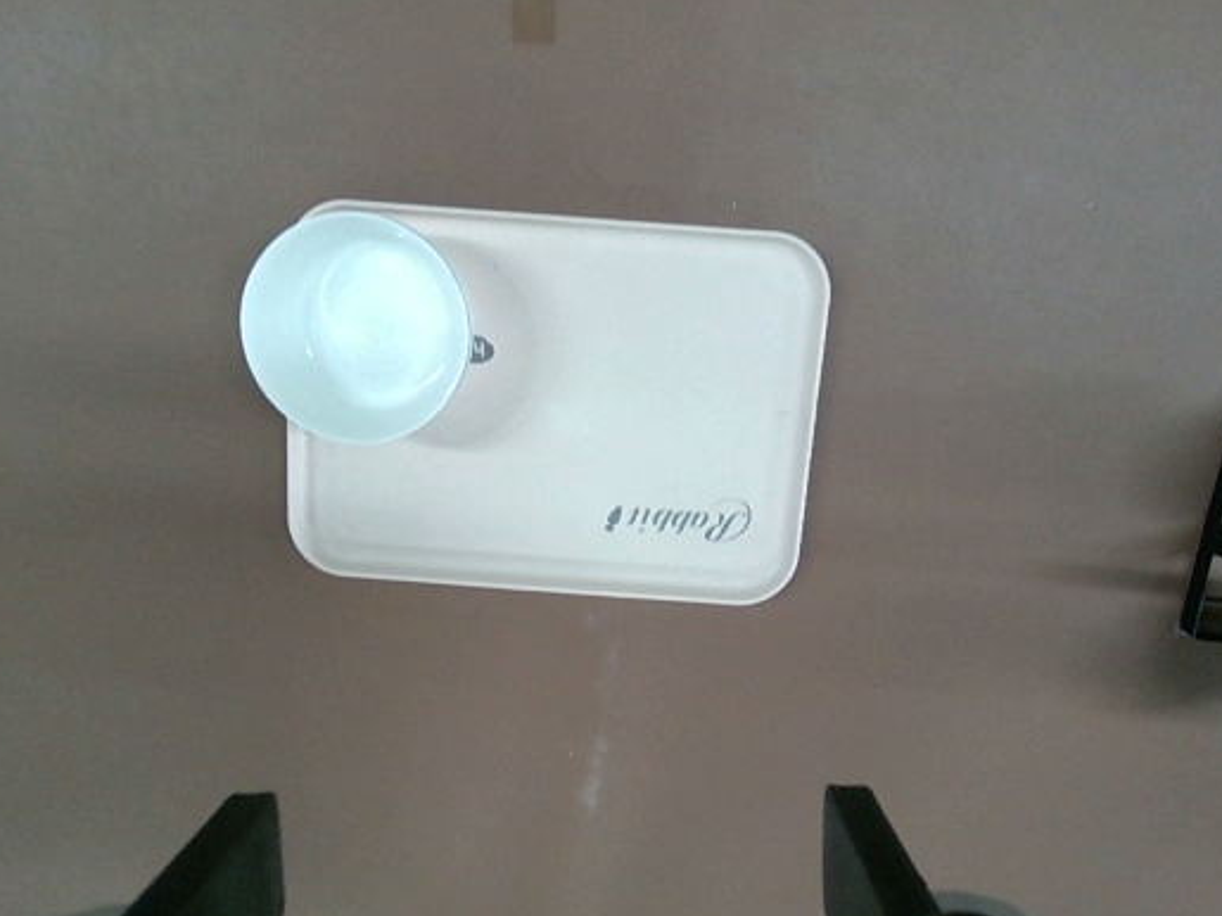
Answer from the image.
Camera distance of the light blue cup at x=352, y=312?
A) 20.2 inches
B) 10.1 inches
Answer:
A)
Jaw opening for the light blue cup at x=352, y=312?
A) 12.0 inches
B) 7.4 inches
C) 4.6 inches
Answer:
C)
